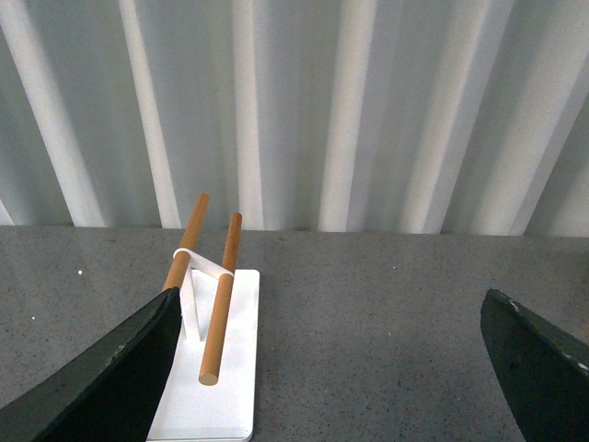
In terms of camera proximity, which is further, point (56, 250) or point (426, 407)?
point (56, 250)

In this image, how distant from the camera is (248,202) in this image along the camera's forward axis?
631 mm

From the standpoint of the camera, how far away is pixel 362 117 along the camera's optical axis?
549 mm

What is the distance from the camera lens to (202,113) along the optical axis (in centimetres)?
57.2

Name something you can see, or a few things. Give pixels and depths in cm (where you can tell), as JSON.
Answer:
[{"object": "flat white stand", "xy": [225, 367]}, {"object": "grey speckled tabletop", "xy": [386, 313], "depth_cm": 49.6}]

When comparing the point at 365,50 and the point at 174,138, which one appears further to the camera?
the point at 174,138

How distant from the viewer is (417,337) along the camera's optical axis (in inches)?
18.24

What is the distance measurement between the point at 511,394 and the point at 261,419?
32.6cm

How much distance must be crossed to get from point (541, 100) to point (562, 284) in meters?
0.283

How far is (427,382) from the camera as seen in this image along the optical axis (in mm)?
408

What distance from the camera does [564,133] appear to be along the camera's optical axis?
55.6 cm

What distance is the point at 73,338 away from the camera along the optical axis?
0.438 meters

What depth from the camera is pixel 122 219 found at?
2.207 ft

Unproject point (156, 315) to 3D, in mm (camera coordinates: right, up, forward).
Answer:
(-32, -21, 85)

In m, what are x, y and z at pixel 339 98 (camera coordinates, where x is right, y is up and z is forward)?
(0.066, 0.188, 0.538)

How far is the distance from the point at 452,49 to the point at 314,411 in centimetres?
49.8

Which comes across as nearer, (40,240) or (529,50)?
(529,50)

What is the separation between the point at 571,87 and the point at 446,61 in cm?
17.5
